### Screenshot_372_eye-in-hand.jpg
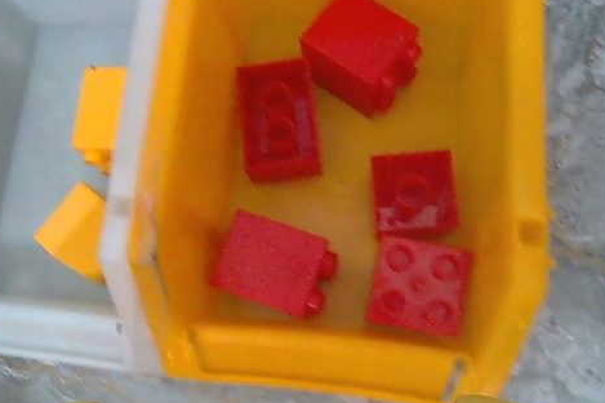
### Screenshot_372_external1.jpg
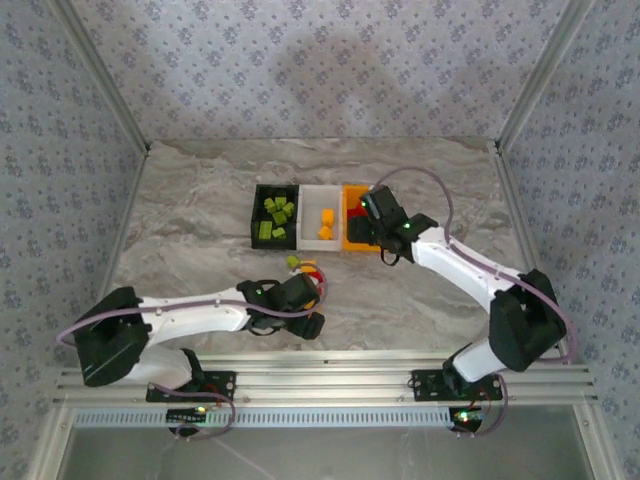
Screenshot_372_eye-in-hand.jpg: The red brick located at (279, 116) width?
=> approximately 3 cm
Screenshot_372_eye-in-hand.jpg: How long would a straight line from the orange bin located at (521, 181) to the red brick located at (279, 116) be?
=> approximately 10 cm
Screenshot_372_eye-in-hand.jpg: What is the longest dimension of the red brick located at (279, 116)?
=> approximately 5 cm
